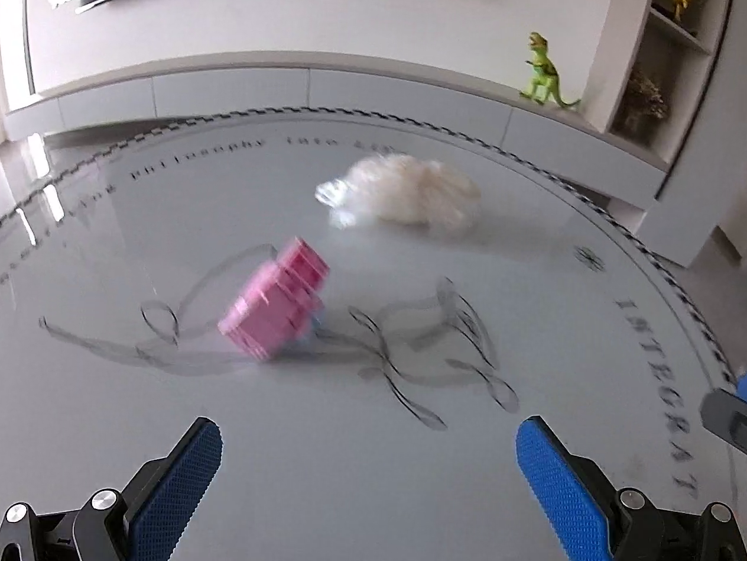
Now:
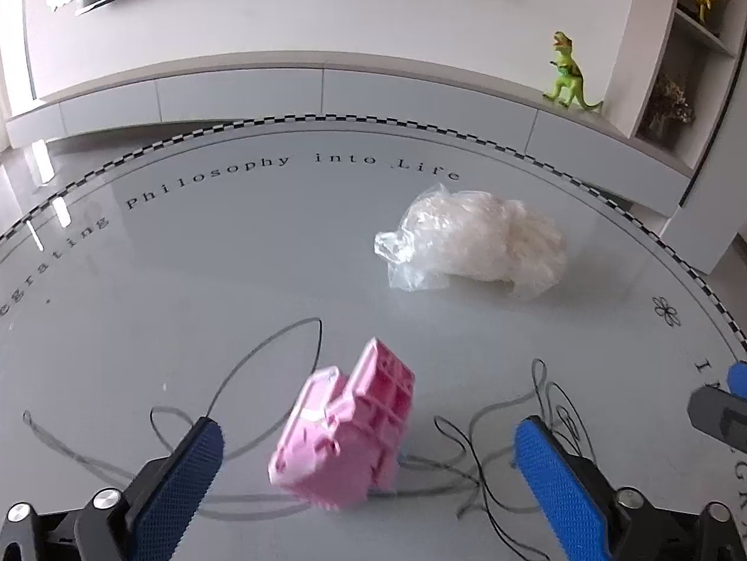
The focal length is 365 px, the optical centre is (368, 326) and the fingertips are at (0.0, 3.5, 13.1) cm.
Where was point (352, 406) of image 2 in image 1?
[277, 273]
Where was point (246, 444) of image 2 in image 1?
[209, 322]
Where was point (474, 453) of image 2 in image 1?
[381, 335]
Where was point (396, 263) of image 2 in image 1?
[333, 206]
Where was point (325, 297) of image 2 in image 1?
[278, 232]
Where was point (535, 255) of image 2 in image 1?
[444, 199]
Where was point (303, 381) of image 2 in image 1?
[251, 273]
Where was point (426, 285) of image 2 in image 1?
[356, 223]
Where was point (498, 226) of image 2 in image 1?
[412, 177]
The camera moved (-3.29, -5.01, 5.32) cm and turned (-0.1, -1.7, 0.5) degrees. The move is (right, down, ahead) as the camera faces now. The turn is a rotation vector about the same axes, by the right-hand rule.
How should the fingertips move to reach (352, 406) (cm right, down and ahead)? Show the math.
Match in image 1: (277, 273)
Lens distortion: small
Corrected for the turn = (277, 273) rotated by (0.1, 1.7, -0.5) degrees = (288, 273)
Disparity in y = 273 - 406 = -133 px
Pixels from centre = 273 - 326 = -53 px
Depth = (focal length × move down - pixels from centre × move ahead) / disparity = (365 × (-5.01) - (-53) × 5.32) / (-133) = (-1828.65 - (-281.96)) / (-133) = -1546.69 / (-133) = 11.6 cm
Right of the camera = (x - centre x) × depth / focal length = (352 - 368) × 11.6 / 365 = -0.5 cm
Down from the camera = (y - centre y) × depth / focal length = (406 - 326) × 11.6 / 365 = 2.5 cm
Offset = (right, down, depth) - fingertips = (-0.5, 2.5, 11.6) - (0.0, 3.5, 13.1) = (-0.5, -1.0, -1.5) cm
Is that point where the fingertips would close? maybe
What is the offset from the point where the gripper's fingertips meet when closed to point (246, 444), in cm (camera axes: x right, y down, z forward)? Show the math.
Match in image 1: (209, 322)
Lens distortion: too large to triangulate
Depth ≈ 13.9 cm
Right of the camera ≈ -5.0 cm
Down from the camera ≈ 4.8 cm
Offset = (right, down, depth) - fingertips = (-5.0, 4.8, 13.9) - (0.0, 3.5, 13.1) = (-5.0, 1.3, 0.8) cm
Is that point where the fingertips would close? maybe
